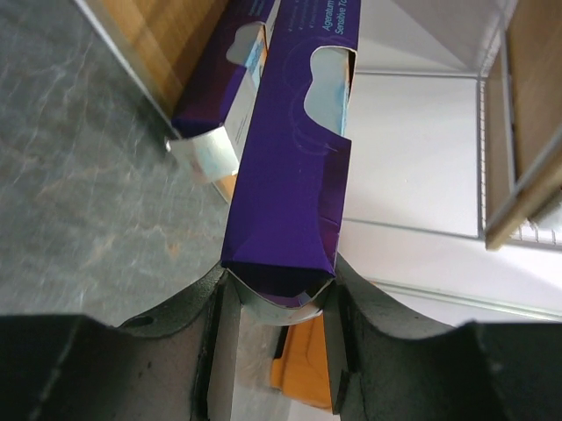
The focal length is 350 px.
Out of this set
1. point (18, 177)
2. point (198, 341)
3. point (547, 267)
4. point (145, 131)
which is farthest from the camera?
point (547, 267)

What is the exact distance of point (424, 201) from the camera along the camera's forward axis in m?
0.630

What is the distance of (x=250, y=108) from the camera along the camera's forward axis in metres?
0.256

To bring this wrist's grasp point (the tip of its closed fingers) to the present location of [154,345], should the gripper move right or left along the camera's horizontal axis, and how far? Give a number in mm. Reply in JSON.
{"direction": "left", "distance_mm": 16}

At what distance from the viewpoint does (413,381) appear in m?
0.049

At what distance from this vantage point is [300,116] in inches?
5.29

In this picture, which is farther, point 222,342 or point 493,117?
point 493,117

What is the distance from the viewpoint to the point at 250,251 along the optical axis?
0.113 metres

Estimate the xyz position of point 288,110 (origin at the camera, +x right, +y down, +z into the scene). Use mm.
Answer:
(1, -40, 136)

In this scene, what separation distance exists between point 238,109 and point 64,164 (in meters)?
0.112

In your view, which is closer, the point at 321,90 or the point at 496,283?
the point at 321,90

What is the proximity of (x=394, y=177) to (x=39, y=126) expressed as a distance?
523 mm

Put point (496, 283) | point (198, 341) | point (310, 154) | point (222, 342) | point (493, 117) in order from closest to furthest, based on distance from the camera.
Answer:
point (198, 341), point (222, 342), point (310, 154), point (493, 117), point (496, 283)

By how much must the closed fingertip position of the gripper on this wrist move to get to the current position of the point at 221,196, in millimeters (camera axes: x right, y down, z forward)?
(-63, -34, 198)

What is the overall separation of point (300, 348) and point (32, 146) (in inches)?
23.68

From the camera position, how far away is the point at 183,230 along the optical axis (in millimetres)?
288

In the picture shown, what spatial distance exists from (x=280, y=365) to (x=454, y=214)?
0.438 metres

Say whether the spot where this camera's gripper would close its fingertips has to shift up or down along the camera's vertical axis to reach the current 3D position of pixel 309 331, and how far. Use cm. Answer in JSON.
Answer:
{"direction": "down", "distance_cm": 21.4}

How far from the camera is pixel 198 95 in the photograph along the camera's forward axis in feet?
0.752

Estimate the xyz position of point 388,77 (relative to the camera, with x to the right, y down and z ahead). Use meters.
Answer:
(0.122, -0.161, 0.409)

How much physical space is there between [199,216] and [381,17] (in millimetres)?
269

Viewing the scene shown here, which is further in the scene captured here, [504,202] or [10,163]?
[504,202]

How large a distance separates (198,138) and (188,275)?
0.463 ft

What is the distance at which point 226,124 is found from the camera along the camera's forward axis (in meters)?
0.220

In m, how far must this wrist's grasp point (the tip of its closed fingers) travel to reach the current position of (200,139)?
0.105

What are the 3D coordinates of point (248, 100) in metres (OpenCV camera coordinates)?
(-0.027, -0.081, 0.250)

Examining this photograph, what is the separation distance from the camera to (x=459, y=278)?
0.937 meters
